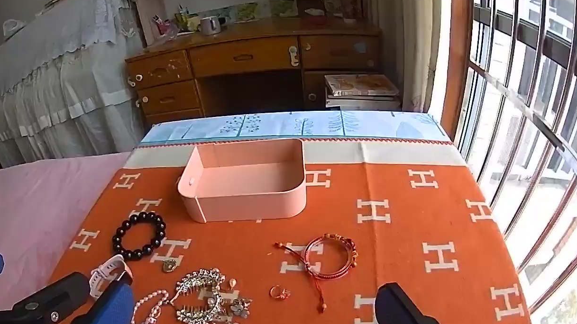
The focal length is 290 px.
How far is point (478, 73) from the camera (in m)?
0.642
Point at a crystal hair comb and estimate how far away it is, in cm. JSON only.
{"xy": [201, 296], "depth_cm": 32.3}
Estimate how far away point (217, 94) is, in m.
1.457
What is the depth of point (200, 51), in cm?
115.8
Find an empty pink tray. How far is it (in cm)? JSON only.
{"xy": [289, 200], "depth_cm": 36.9}
